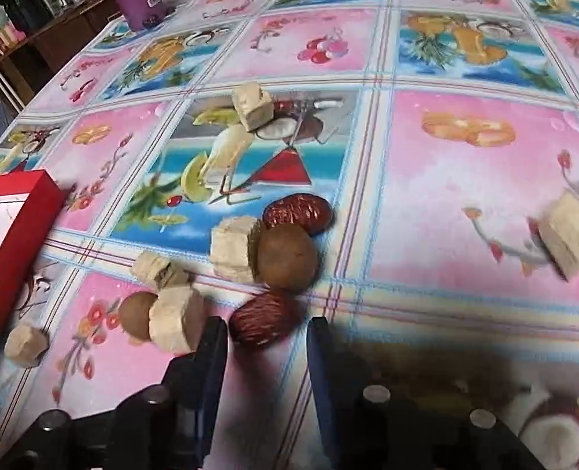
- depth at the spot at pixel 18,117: 34.5 cm
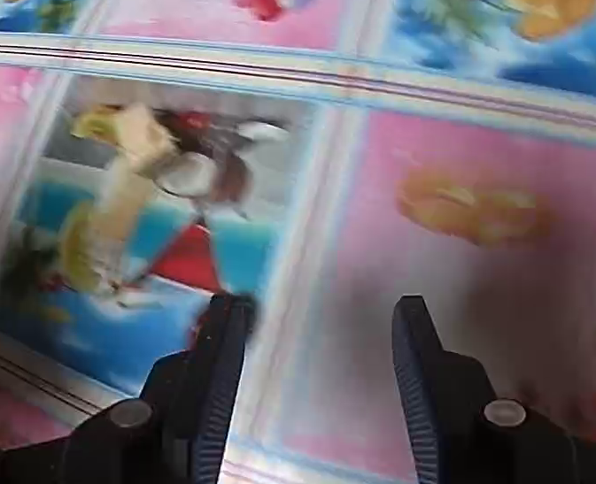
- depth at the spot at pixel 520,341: 16.6 cm
